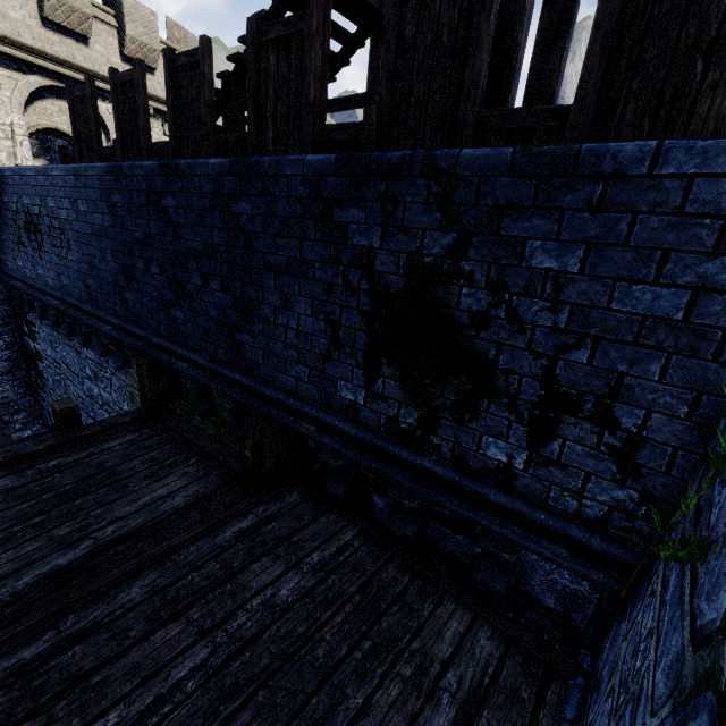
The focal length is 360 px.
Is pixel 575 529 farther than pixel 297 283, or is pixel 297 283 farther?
pixel 297 283

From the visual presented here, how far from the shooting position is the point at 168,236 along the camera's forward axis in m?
4.94

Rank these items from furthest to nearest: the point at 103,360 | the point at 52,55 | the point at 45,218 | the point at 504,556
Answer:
1. the point at 52,55
2. the point at 103,360
3. the point at 45,218
4. the point at 504,556

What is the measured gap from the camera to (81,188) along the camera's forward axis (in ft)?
20.2

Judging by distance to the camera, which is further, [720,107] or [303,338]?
[303,338]

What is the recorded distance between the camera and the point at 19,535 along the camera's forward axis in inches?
153

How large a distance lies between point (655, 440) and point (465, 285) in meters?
1.57

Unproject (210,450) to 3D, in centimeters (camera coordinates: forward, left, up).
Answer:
(550, 231, -133)

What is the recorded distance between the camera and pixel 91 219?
6211 mm

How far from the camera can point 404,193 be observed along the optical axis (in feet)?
9.37

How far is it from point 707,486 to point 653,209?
147cm

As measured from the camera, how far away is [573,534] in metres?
2.63

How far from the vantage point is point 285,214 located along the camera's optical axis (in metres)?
3.63

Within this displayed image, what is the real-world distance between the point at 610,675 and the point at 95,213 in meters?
8.43

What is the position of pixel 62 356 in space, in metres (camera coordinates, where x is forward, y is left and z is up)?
(10.44, 8.63, 0.18)

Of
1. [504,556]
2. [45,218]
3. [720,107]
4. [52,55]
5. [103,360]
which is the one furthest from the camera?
[52,55]

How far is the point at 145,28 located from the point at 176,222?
1518cm

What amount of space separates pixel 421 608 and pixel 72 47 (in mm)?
18923

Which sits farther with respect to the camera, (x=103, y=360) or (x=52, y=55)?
(x=52, y=55)

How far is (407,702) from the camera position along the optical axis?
9.08 ft

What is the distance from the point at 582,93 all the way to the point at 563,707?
15.6 ft

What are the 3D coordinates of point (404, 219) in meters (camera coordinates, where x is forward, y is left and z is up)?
(2.91, -0.33, 1.15)

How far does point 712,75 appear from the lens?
2438mm
